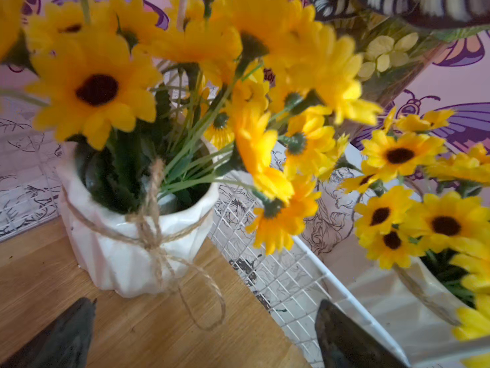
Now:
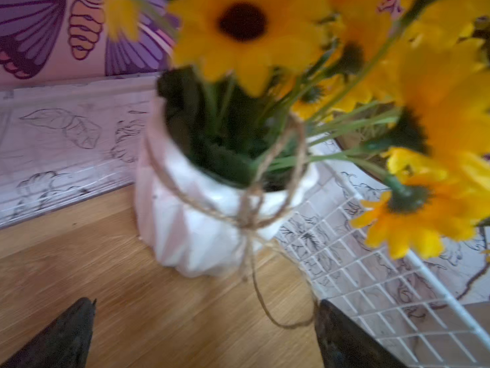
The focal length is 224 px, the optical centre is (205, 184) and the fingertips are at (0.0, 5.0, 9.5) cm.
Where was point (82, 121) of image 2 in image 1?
[23, 129]
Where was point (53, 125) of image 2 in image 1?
out of view
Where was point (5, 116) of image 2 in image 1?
out of view
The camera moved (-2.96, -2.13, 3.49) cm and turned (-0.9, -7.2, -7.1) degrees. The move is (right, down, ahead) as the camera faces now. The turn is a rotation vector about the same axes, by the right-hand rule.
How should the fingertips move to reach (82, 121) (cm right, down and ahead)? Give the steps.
Match in image 1: (23, 129)
Lens distortion: small
Corrected for the turn = (23, 129) rotated by (0.9, 7.2, 7.1) degrees = (72, 111)
Disparity in x = 72 - 82 = -10 px
Pixels from centre = 72 - 205 = -133 px
Depth = (focal length * move right - pixels from centre * move ahead) / disparity = (224 * (-2.96) - (-133) * 3.49) / (-10) = (-663.04 - (-464.17)) / (-10) = -198.87 / (-10) = 19.9 cm
Right of the camera ≈ -11.0 cm
Down from the camera ≈ -5.3 cm
From the fingertips = (right, down, depth) - fingertips = (-11.0, -5.3, 19.9) - (0.0, 5.0, 9.5) = (-11.0, -10.3, 10.4) cm
Between the fingers? no
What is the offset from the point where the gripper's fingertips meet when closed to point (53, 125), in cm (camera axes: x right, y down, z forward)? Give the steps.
Match in image 1: out of view, so can't triangulate
Depth by eye ≈ 19.6 cm
Right of the camera ≈ -13.3 cm
Down from the camera ≈ -4.9 cm
From the fingertips = (right, down, depth) - fingertips = (-13.3, -4.9, 19.6) - (0.0, 5.0, 9.5) = (-13.3, -9.9, 10.1) cm
Between the fingers? no
